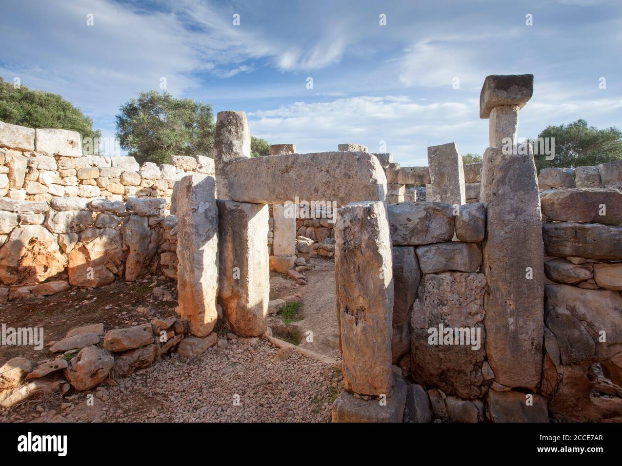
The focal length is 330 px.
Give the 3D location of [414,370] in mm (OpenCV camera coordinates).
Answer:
(1054, 1398, 3383)

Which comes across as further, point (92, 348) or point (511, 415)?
point (92, 348)

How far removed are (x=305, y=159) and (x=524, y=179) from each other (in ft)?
7.62

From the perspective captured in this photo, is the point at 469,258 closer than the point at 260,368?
Yes

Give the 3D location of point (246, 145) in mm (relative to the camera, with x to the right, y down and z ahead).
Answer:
(-1030, -1410, 5318)

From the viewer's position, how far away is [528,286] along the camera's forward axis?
3.00 metres

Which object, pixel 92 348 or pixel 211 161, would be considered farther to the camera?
pixel 211 161

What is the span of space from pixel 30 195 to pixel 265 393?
24.9ft

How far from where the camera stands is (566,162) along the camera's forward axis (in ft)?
56.8

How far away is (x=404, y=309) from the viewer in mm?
3314

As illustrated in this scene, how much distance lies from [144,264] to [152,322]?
65.5 inches

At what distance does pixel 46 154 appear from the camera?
26.3 ft

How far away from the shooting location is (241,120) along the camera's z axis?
17.2 feet

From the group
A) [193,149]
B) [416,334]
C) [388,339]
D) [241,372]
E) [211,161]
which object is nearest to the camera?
[388,339]

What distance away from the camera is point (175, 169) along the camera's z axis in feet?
33.7

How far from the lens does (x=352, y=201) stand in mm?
3800

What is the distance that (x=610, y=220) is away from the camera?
300 cm

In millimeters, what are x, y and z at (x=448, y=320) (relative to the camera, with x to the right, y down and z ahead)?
(1339, 859, 3245)

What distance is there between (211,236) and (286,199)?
1244mm

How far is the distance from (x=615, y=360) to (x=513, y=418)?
3.31 ft

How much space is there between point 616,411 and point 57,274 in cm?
734

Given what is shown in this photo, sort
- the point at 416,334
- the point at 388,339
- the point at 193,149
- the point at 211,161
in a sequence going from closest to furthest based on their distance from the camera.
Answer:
1. the point at 388,339
2. the point at 416,334
3. the point at 211,161
4. the point at 193,149

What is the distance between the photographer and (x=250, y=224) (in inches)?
193
